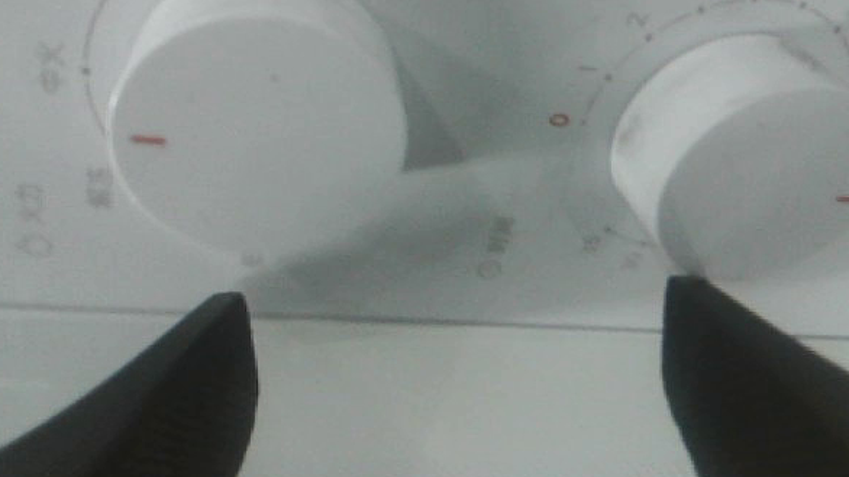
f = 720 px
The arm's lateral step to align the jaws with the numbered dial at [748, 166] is 0.045 m right.
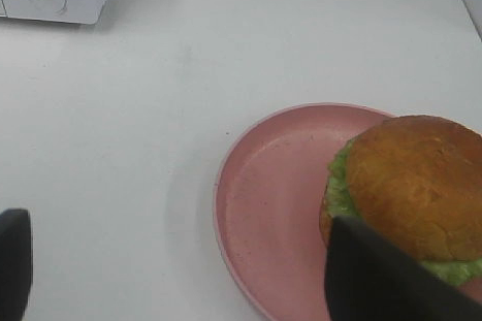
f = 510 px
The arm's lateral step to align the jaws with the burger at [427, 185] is 0.144 m right.
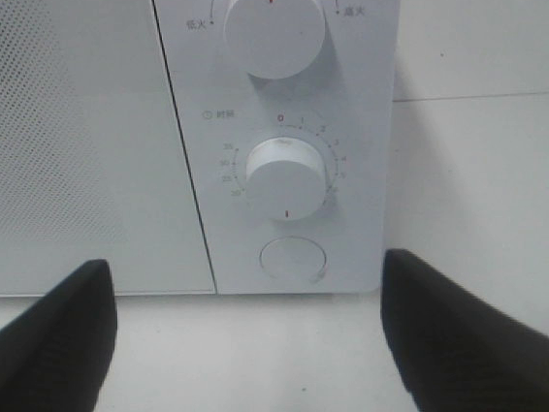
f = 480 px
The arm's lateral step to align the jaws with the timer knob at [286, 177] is 0.022 m right.
